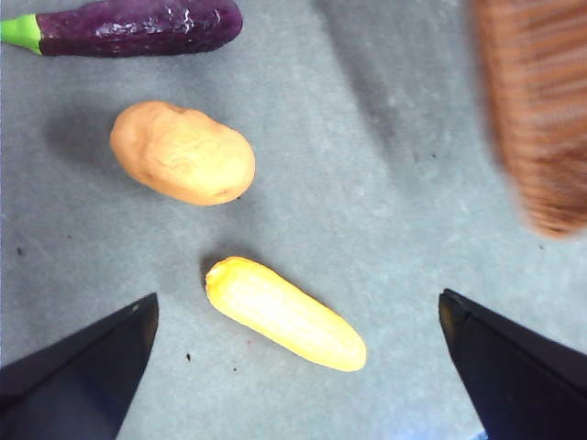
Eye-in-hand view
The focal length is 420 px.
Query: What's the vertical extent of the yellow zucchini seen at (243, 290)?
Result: approximately 4.1 centimetres
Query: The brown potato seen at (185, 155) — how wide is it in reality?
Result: approximately 5.9 centimetres
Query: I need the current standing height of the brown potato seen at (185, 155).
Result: approximately 5.7 centimetres
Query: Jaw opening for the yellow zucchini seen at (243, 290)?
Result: approximately 3.9 centimetres
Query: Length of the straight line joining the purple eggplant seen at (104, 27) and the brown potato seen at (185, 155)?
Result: approximately 11.5 centimetres
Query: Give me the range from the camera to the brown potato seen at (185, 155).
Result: approximately 26.2 centimetres
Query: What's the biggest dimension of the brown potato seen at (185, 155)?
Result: approximately 9.2 centimetres
